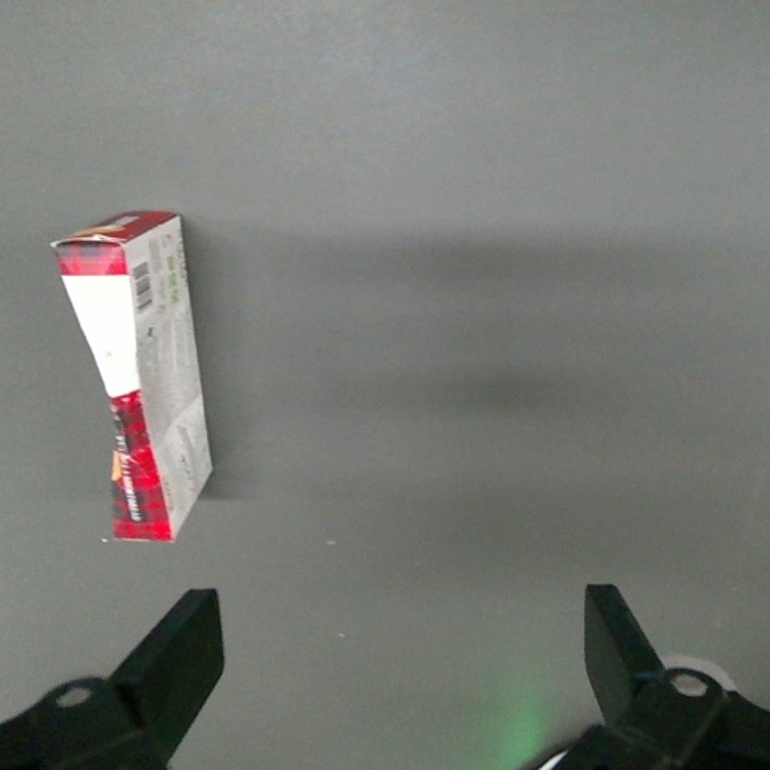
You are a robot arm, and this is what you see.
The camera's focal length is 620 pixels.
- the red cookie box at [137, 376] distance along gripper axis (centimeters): 23.7
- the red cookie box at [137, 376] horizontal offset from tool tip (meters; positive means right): -0.180
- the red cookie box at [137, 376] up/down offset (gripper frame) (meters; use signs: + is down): -0.025
